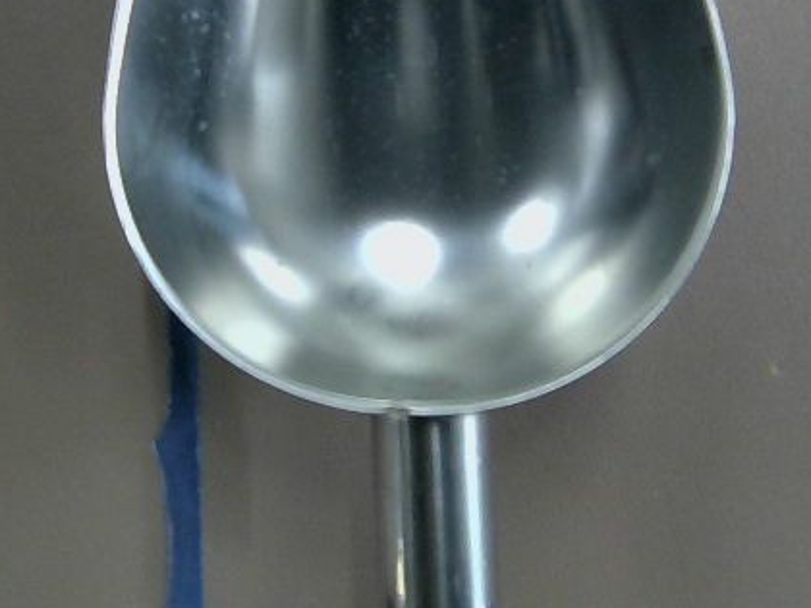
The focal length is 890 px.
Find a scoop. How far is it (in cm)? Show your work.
Pixel: (418, 110)
Edge pixels: (112, 193), (721, 193)
Size in pixels = 721 - 112 = 609 px
Physical size ≈ 10.5 cm
Distance from the camera = focal length × physical size / size in pixels = 890 × 10.5 / 609 = 15.3 cm
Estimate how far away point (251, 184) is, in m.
0.159
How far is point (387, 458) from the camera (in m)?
0.181
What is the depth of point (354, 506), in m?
0.184
